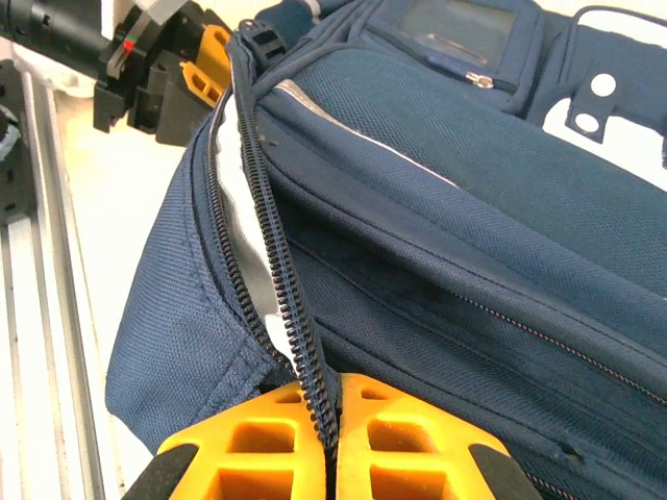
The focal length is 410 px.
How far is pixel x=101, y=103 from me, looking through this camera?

0.245 m

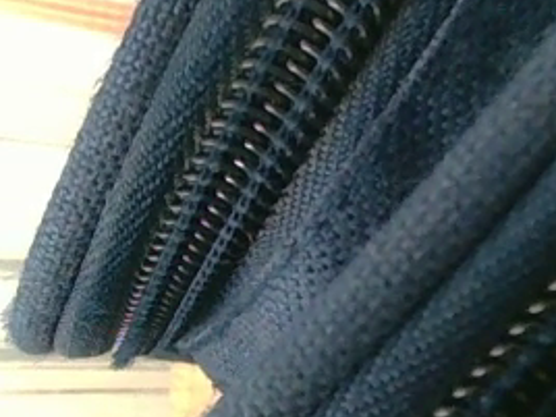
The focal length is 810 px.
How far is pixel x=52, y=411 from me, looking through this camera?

0.709 m

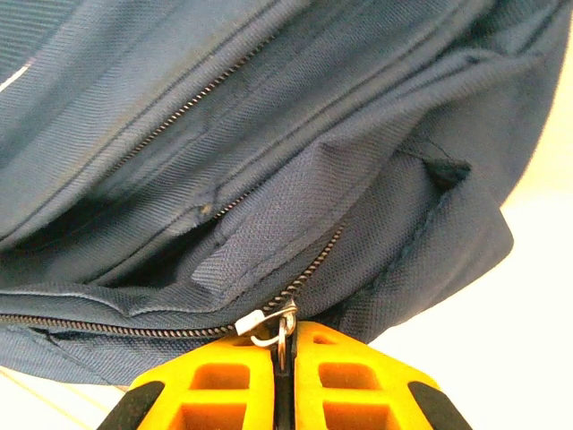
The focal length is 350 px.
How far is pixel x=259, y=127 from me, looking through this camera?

0.095 m

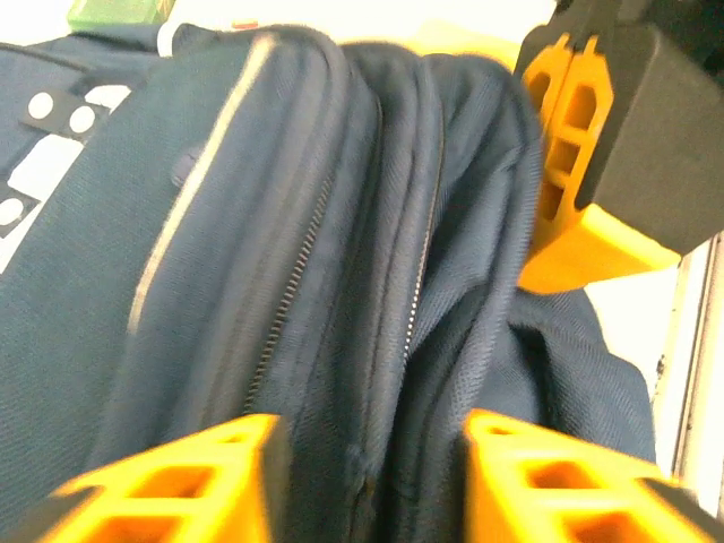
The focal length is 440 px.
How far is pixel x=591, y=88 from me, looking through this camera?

0.093 m

